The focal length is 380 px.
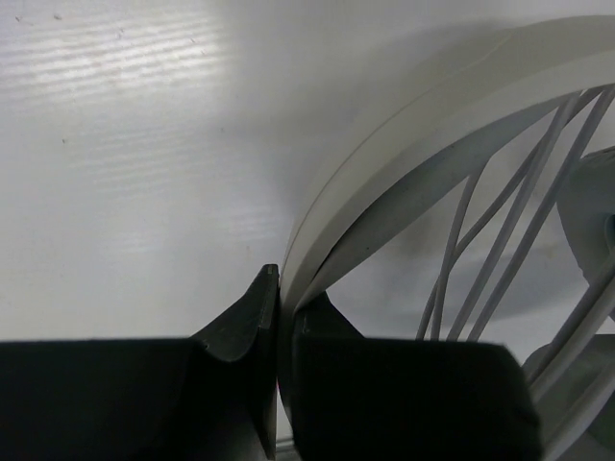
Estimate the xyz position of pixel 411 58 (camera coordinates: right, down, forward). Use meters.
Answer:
(0.054, -0.091, 0.195)

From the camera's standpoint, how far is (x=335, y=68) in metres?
0.192

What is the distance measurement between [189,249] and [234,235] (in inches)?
1.12

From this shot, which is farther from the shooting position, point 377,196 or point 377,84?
point 377,84

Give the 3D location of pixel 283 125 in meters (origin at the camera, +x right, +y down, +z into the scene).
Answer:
(-0.013, -0.058, 0.201)

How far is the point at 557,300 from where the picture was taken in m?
0.290

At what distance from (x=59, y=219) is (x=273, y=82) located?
14.0cm

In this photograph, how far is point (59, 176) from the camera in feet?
0.645

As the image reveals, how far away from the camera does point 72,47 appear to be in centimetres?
17.1

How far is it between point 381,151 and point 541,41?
44 mm

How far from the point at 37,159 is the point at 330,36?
0.528ft

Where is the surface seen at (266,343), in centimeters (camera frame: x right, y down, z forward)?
(-0.9, 2.4, 8.1)

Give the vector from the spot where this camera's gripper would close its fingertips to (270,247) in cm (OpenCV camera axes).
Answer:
(-1.7, -0.9, 8.4)

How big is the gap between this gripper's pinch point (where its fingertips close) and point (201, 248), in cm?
9.7

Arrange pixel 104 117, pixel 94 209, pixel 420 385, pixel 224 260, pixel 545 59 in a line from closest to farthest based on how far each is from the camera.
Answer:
1. pixel 420 385
2. pixel 545 59
3. pixel 104 117
4. pixel 94 209
5. pixel 224 260

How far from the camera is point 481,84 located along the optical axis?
0.084 meters

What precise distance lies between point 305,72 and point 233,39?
37 mm

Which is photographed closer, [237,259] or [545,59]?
[545,59]

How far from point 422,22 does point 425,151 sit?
137 mm

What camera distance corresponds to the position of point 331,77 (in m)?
0.193

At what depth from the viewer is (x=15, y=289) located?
0.730ft

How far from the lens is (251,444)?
7.4 cm

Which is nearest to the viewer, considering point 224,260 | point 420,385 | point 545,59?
point 420,385

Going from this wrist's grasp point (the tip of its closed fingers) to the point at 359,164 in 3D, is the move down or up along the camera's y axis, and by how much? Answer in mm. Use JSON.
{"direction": "up", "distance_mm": 34}

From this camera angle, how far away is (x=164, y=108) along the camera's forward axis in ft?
0.619

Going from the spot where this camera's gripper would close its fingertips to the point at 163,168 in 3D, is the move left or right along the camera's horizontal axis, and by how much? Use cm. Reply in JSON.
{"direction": "left", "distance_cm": 7.1}

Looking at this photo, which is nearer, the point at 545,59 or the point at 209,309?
the point at 545,59
